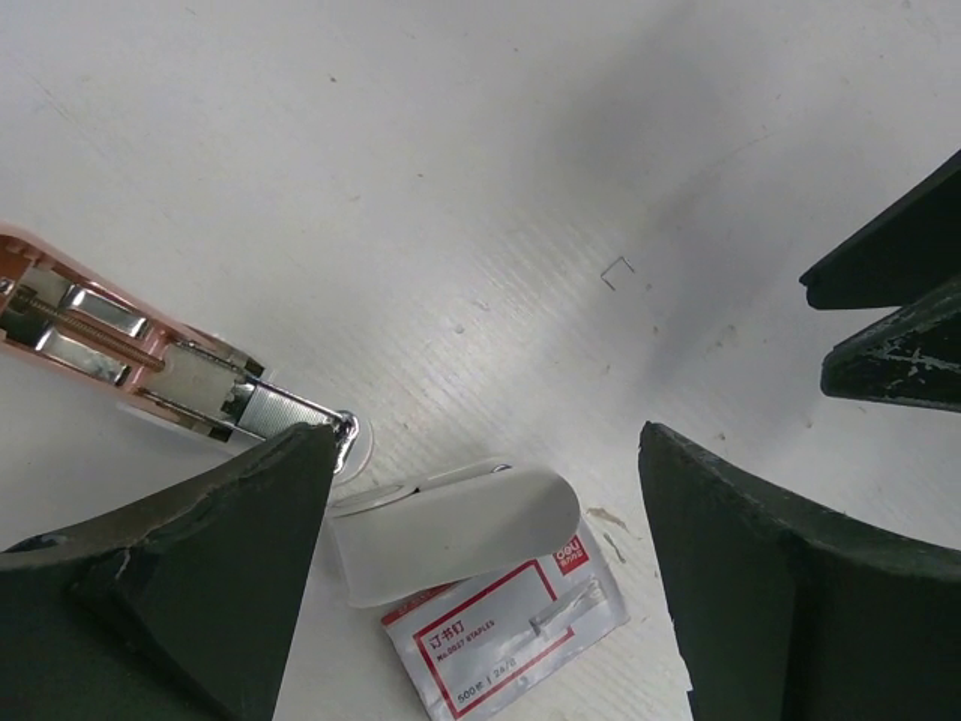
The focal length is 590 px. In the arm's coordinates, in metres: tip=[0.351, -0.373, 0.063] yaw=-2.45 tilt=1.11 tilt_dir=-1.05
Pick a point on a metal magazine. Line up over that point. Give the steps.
Metal magazine: pixel (165, 376)
Where the gripper would land: (442, 448)
Gap right in the picture: about -0.077 m
Gap up in the picture: about 0.013 m
Picture right, in the arm's axes = (cos(yaw), sin(yaw)) = (cos(-2.45), sin(-2.45)) = (-0.770, -0.638)
Picture up, in the arm's axes = (-sin(yaw), cos(yaw)) = (0.638, -0.770)
Move = gap right * picture right + gap up * picture up = -0.077 * (-0.770, -0.638) + 0.013 * (0.638, -0.770) = (0.068, 0.039) m
New position = tip + move = (0.351, -0.373) + (0.068, 0.039) = (0.419, -0.334) m
Length of the move = sqrt(0.068^2 + 0.039^2) = 0.078 m
Lined up before moving (within 0.02 m)? 0.078 >= 0.02, so no
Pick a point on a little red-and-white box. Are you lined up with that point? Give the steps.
Little red-and-white box: pixel (511, 624)
Where the gripper would land: (442, 448)
Gap right in the picture: about 0.019 m
Gap up in the picture: about -0.052 m
Picture right, in the arm's axes = (cos(yaw), sin(yaw)) = (cos(-2.45), sin(-2.45)) = (-0.770, -0.638)
Picture up, in the arm's axes = (-sin(yaw), cos(yaw)) = (0.638, -0.770)
Move = gap right * picture right + gap up * picture up = 0.019 * (-0.770, -0.638) + (-0.052) * (0.638, -0.770) = (-0.048, 0.028) m
New position = tip + move = (0.351, -0.373) + (-0.048, 0.028) = (0.303, -0.345) m
Length of the move = sqrt((-0.048)^2 + 0.028^2) = 0.056 m
Lined up (within 0.02 m)? 0.056 >= 0.02, so no
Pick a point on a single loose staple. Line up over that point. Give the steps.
Single loose staple: pixel (617, 271)
Where the gripper would land: (442, 448)
Gap right in the picture: about 0.064 m
Gap up in the picture: about 0.066 m
Picture right, in the arm's axes = (cos(yaw), sin(yaw)) = (cos(-2.45), sin(-2.45)) = (-0.770, -0.638)
Picture up, in the arm's axes = (-sin(yaw), cos(yaw)) = (0.638, -0.770)
Move = gap right * picture right + gap up * picture up = 0.064 * (-0.770, -0.638) + 0.066 * (0.638, -0.770) = (-0.007, -0.092) m
New position = tip + move = (0.351, -0.373) + (-0.007, -0.092) = (0.344, -0.465) m
Length of the move = sqrt((-0.007)^2 + (-0.092)^2) = 0.092 m
Lined up before moving (within 0.02 m)? 0.092 >= 0.02, so no
